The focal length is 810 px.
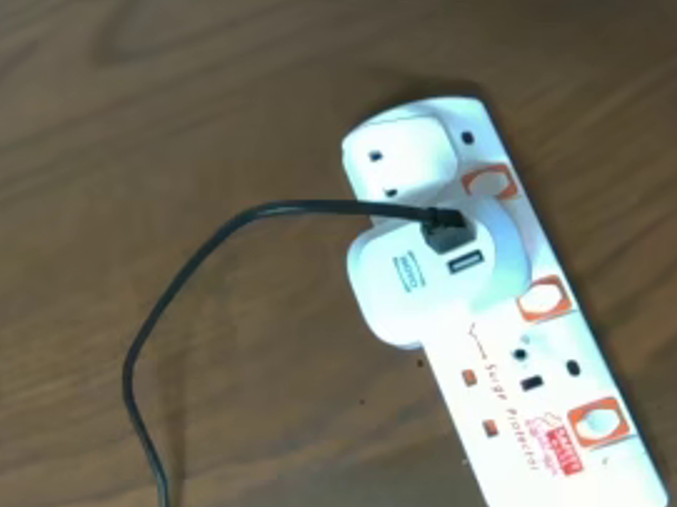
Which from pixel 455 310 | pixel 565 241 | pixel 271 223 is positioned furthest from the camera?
pixel 271 223

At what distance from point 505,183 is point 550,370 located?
84 mm

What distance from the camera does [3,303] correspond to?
0.438 meters

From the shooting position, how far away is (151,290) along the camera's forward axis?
42.0cm

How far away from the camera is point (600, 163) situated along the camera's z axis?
391mm

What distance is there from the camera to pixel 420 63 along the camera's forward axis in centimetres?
41.6

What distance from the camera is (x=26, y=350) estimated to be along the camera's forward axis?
1.407 ft

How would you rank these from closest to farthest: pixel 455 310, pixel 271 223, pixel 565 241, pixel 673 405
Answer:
pixel 455 310
pixel 673 405
pixel 565 241
pixel 271 223

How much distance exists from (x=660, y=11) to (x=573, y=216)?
10.4 centimetres

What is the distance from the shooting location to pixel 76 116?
0.454 m

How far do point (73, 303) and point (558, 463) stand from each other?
0.256 metres

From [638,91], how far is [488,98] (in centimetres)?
6.6

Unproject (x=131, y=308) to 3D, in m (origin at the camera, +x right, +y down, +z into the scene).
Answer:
(-0.111, 0.029, 0.421)

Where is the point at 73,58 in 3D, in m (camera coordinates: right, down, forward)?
(-0.156, -0.114, 0.463)

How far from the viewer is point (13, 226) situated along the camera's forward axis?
1.469 feet

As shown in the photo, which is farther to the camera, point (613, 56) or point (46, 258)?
point (46, 258)

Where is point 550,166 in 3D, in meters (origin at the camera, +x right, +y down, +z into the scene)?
(0.097, -0.040, 0.394)

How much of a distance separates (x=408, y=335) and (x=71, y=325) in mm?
196

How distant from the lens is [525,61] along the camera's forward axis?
1.335 feet

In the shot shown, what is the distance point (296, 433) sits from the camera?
0.389 metres

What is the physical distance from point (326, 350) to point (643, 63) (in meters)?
0.198

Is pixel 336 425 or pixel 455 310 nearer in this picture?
pixel 455 310

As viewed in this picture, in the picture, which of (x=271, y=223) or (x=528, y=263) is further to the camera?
(x=271, y=223)
